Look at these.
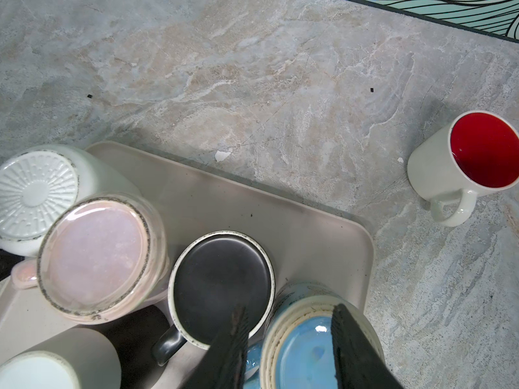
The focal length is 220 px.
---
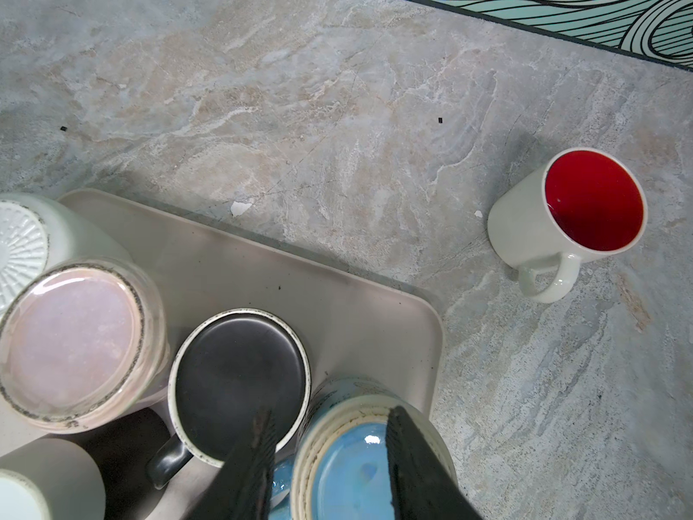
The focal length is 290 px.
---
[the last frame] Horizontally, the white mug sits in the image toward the right.
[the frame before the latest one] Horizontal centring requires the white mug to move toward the left.
